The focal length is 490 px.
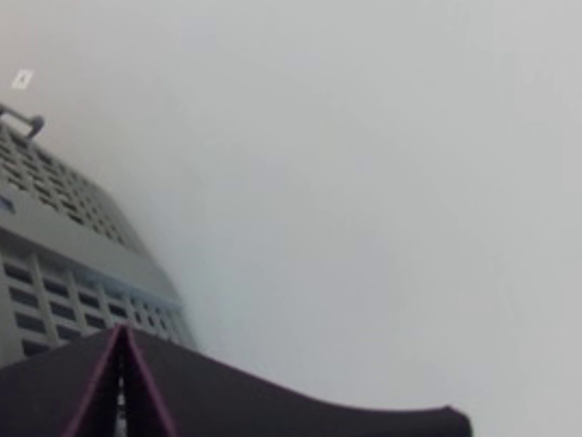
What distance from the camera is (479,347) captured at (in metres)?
0.163

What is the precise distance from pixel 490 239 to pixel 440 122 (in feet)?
0.168

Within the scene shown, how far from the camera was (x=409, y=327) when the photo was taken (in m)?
0.173

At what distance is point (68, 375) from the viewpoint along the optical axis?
64 millimetres

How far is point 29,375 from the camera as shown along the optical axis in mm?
63

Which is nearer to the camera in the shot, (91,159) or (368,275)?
(368,275)

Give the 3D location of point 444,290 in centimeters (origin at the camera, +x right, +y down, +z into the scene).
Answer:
(5.8, 2.6, 17.4)

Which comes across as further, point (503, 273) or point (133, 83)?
point (133, 83)

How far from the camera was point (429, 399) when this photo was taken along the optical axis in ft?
0.534

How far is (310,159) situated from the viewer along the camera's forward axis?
0.679ft

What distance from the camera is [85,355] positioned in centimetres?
7.5

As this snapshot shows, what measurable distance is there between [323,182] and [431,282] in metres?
0.060

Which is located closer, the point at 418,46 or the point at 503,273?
the point at 503,273

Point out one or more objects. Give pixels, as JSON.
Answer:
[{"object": "basket", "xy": [42, 221]}]

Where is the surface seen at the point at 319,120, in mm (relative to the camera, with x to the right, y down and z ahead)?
(13, -42, 211)

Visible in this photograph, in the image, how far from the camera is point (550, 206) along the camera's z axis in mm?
171

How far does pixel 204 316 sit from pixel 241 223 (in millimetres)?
41

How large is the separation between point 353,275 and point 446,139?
6.6 cm
